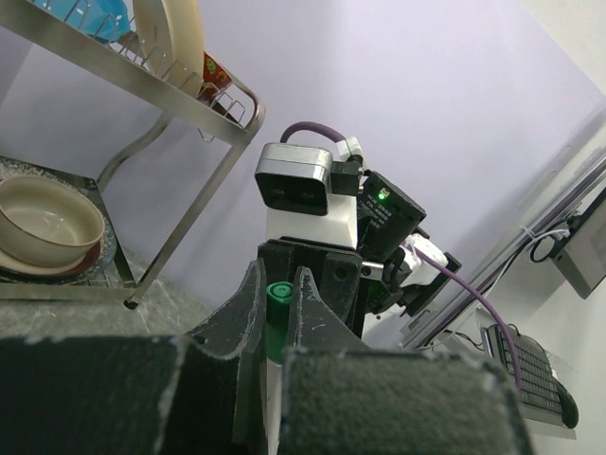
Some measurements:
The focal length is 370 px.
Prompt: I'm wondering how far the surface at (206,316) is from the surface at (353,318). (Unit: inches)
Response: 23.6 in

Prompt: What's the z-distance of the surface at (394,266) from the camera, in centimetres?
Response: 33.1 cm

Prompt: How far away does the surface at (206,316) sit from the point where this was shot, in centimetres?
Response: 77.0 cm

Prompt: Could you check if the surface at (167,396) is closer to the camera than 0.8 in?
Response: no

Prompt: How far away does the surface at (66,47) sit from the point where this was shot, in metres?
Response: 0.351 m

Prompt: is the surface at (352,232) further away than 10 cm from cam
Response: yes

